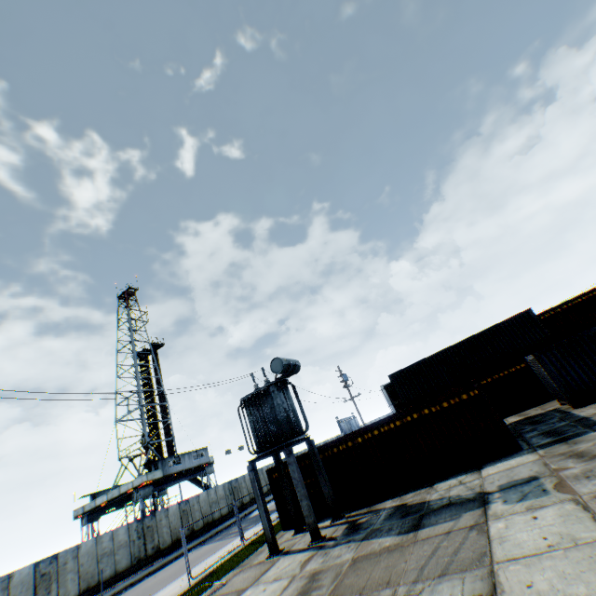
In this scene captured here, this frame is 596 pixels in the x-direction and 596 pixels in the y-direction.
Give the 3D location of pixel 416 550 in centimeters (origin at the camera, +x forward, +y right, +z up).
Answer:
(749, 299, -636)

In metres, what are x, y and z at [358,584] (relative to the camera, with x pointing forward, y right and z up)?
(7.09, 1.45, -6.81)

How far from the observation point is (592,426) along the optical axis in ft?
36.5

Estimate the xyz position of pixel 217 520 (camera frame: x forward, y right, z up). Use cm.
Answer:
(3050, -824, -2273)

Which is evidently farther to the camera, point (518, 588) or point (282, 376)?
point (282, 376)

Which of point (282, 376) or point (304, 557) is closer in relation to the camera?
point (304, 557)

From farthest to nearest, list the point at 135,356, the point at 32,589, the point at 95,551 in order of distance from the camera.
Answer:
the point at 135,356, the point at 95,551, the point at 32,589

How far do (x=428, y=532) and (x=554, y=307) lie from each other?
29.5 metres

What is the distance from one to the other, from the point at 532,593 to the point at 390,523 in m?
6.32

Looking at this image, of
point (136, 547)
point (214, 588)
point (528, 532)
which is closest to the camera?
point (528, 532)

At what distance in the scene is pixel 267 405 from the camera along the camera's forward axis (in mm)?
14070

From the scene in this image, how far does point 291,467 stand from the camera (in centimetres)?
1276

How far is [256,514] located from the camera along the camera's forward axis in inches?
1094

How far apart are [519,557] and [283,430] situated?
9.75 meters

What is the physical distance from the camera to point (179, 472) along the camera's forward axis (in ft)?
113

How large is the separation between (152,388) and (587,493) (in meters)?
48.7

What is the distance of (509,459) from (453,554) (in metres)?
6.70

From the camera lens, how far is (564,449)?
32.9 ft

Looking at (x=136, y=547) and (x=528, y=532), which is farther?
(x=136, y=547)

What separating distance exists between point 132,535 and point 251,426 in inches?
749

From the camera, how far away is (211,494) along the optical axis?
3152 centimetres

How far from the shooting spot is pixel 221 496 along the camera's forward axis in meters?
32.3

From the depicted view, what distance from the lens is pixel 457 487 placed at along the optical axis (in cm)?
1081
